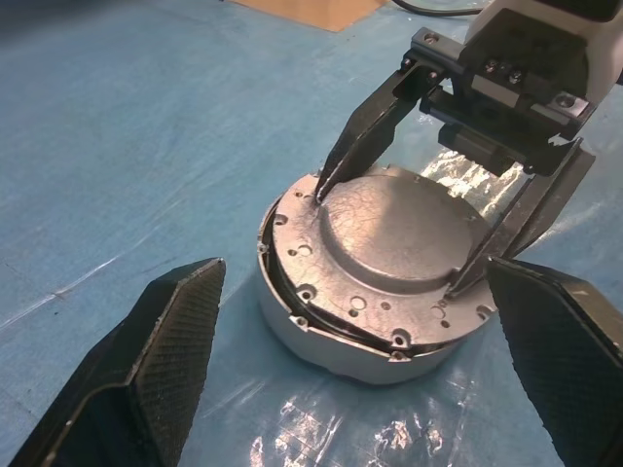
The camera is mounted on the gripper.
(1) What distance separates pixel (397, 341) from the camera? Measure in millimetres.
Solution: 126 mm from the camera.
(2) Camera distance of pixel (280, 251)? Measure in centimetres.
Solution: It's roughly 14.3 cm from the lens.
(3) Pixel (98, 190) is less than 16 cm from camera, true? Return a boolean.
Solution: false
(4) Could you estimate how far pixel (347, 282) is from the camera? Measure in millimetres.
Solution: The depth is 136 mm.
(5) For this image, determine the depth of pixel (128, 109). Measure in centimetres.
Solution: The depth is 27.0 cm.
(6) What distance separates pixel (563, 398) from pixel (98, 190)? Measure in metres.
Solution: Roughly 0.226 m in a straight line.
